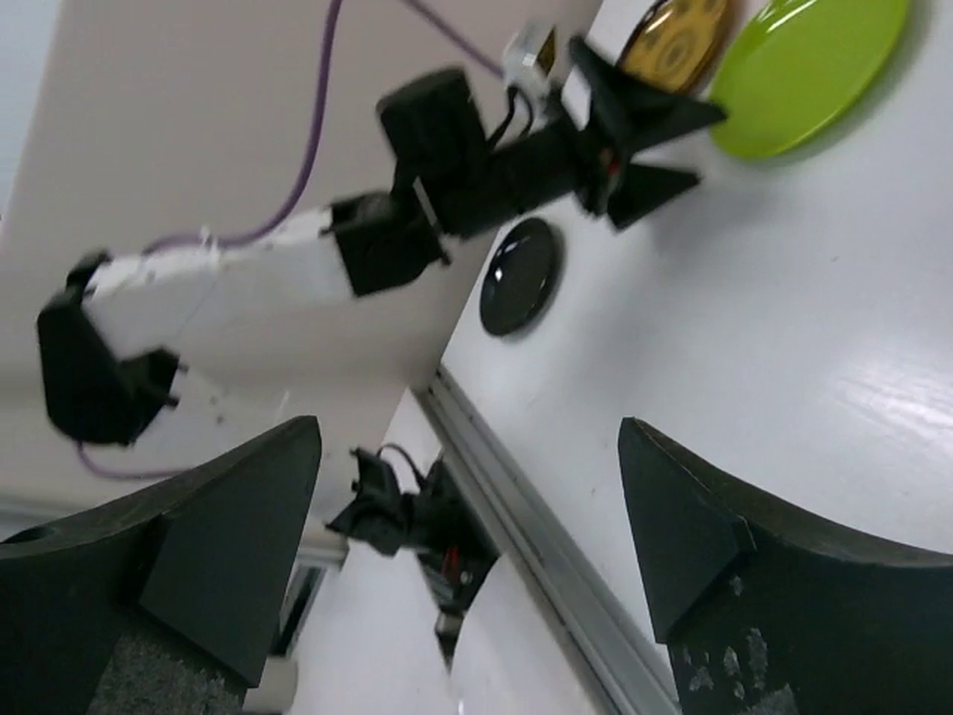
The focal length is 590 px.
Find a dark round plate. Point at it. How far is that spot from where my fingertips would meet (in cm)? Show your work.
Where the fingertips would meet: at (466, 428), depth: about 14.9 cm
Dark round plate: at (521, 276), depth: about 69.4 cm
Forward = object depth - fingertip depth = 69.4 - 14.9 = 54.5 cm
Right of the fingertips: about 4.4 cm
Down from the fingertips: about -11.0 cm
Straight-line distance = sqrt(forward^2 + right^2 + down^2) = sqrt(54.5^2 + 4.4^2 + (-11.0)^2) = 55.8 cm
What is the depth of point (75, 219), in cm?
68.4
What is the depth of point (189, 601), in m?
0.09
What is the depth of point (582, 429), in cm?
52.5
